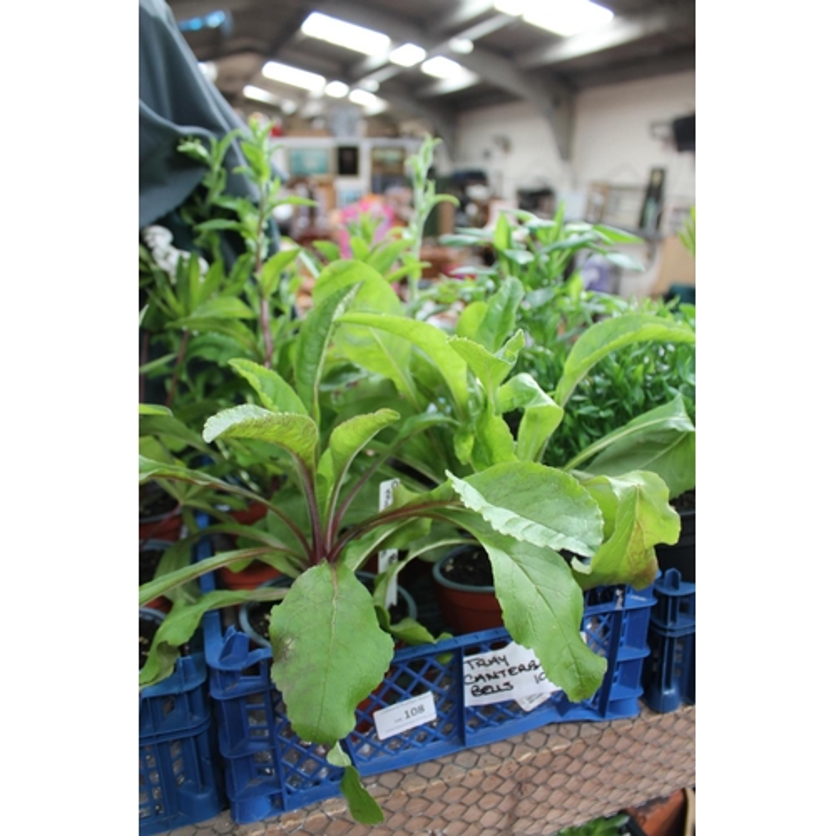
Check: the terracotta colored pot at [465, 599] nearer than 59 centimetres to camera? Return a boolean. false
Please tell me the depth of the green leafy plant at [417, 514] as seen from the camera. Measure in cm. It's about 83.9 centimetres away.
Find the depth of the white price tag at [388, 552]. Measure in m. 0.909 metres or so.
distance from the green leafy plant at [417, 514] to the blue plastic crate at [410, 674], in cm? That's roughly 13.0 centimetres.
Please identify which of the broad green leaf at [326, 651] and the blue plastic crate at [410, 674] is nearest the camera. Going with the broad green leaf.
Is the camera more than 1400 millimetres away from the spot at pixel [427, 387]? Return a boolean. false
